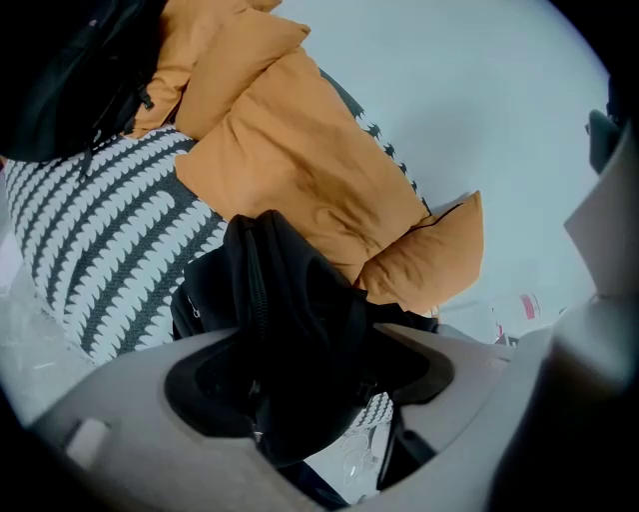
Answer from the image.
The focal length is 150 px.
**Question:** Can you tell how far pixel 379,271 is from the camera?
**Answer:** 45.3cm.

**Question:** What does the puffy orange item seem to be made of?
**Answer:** Padded fabric

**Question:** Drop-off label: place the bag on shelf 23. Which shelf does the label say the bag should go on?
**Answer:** Shelf 23

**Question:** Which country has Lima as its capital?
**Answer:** Peru

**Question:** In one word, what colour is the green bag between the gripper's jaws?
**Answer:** Black

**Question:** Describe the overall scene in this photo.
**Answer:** A pale gripper with dark pads reaches toward a black bag. Behind it, a puffy orange item lies across a rounded, patterned piece that looks like a pouf, with another dark bag at the upper left. The surroundings are mostly white.

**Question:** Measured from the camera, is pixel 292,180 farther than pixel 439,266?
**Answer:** No.

